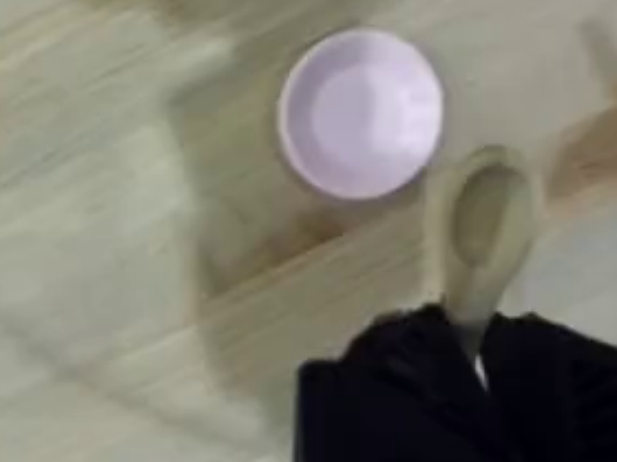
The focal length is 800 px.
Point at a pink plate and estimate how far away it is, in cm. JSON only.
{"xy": [361, 100], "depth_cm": 39.0}
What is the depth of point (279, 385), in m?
0.42
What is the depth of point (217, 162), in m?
0.39
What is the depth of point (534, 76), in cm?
40.2
